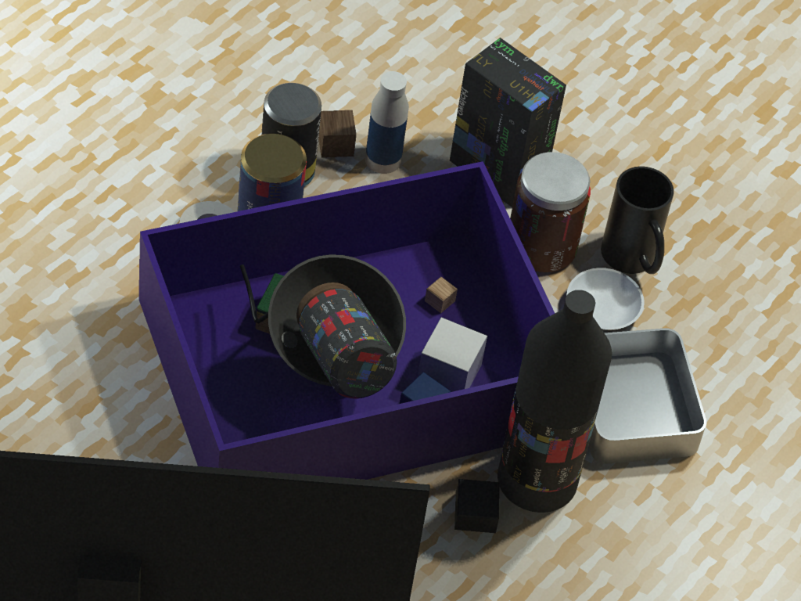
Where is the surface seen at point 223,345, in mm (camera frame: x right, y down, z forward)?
(-197, 50, 2796)

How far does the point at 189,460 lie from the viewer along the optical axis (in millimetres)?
2700

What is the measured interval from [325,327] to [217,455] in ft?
0.592

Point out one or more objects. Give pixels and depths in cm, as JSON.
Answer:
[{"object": "jar", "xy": [551, 209], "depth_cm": 281.8}, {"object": "box", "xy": [505, 114], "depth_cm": 286.9}]

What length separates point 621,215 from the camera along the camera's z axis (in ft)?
9.360

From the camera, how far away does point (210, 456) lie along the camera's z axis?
8.584 feet

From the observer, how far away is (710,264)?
293.8 centimetres

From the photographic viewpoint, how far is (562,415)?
256.1cm

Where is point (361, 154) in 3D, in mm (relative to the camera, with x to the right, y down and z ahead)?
(-46, -173, 2993)

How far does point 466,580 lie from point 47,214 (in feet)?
2.184

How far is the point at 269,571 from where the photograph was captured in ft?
7.557

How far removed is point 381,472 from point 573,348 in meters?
0.310

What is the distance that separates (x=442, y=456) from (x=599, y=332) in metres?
0.288

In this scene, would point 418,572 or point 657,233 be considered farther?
point 657,233

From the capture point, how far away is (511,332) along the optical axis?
9.334 ft

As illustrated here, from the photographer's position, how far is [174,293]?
2831mm

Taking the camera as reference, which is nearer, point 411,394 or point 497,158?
point 411,394

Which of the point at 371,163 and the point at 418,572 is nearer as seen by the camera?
the point at 418,572
